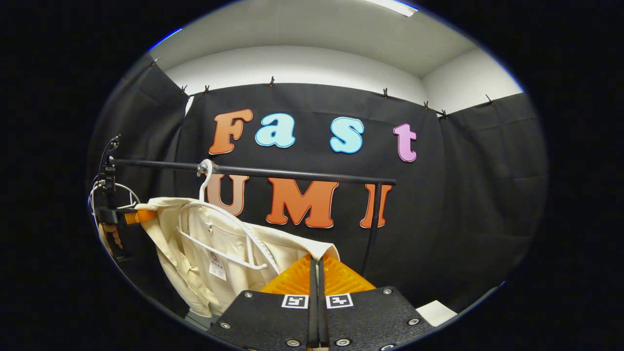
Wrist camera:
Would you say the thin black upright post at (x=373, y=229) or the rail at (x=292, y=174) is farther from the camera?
the thin black upright post
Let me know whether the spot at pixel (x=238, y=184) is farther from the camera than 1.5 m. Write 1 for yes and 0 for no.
0
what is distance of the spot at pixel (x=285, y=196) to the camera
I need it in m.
0.796 m
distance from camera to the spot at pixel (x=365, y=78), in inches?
45.9 in
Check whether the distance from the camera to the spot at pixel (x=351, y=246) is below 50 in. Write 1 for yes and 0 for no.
1
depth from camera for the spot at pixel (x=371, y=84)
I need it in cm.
114.9 cm
